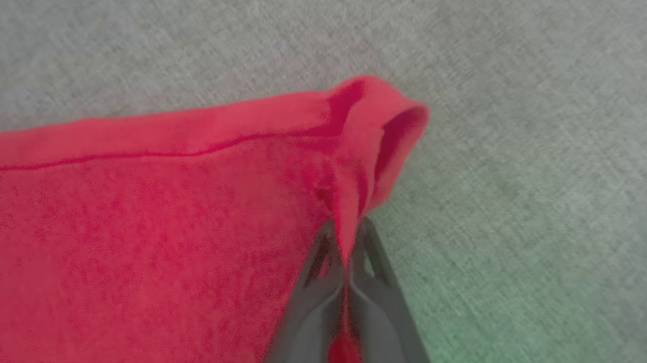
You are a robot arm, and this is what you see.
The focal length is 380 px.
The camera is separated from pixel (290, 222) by 4.0 in.
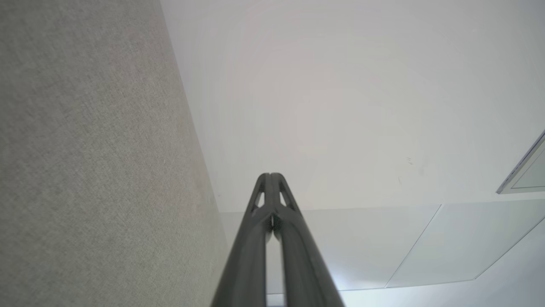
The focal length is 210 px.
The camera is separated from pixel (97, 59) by 6.2 in.
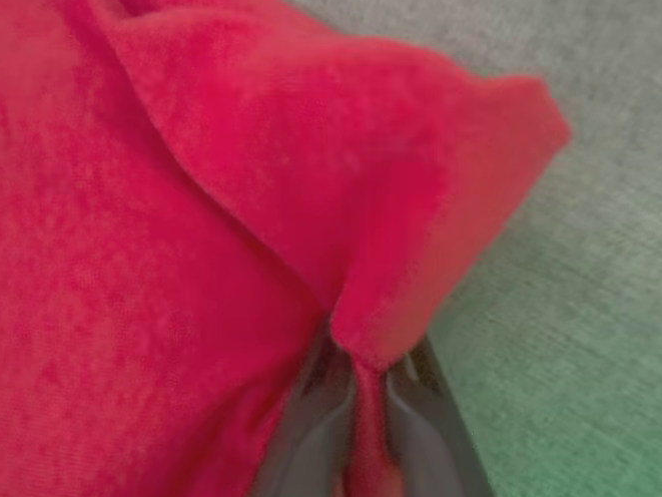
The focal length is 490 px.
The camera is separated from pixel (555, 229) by 3.5 in.
